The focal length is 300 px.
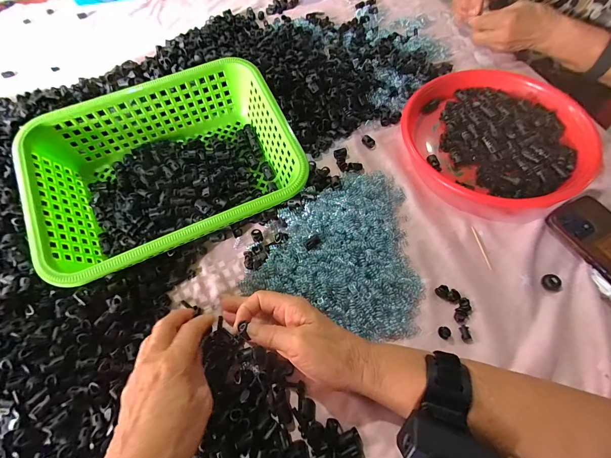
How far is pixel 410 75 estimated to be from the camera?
50.2 centimetres

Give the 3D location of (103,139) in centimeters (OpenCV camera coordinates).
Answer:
(-27.2, -12.0, 40.0)

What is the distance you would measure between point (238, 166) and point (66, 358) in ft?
0.956

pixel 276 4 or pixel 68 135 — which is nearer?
pixel 68 135

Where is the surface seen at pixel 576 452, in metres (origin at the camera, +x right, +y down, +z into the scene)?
(0.202, 0.167, 0.221)

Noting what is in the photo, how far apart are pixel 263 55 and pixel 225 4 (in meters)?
0.305

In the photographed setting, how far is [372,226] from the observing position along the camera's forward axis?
14.53 inches

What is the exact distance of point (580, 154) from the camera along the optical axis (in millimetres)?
402

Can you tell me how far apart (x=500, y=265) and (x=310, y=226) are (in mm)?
235

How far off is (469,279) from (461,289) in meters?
0.018

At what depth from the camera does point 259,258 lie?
37.4 cm

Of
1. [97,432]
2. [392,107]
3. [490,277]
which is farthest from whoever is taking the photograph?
[392,107]

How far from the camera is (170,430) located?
0.714 ft

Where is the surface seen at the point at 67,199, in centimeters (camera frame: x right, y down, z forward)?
(-29.3, -3.6, 36.5)

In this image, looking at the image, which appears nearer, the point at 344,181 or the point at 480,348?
the point at 480,348

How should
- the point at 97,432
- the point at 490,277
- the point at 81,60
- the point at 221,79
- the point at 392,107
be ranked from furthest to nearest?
the point at 81,60, the point at 392,107, the point at 221,79, the point at 490,277, the point at 97,432

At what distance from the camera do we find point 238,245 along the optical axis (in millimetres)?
396

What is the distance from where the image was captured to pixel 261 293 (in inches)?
11.78

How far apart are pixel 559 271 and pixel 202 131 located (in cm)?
50.3

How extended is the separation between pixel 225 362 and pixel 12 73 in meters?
0.768

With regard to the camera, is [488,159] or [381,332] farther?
[488,159]

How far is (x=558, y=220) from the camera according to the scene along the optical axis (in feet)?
1.203

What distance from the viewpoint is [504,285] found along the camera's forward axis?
34.5 cm
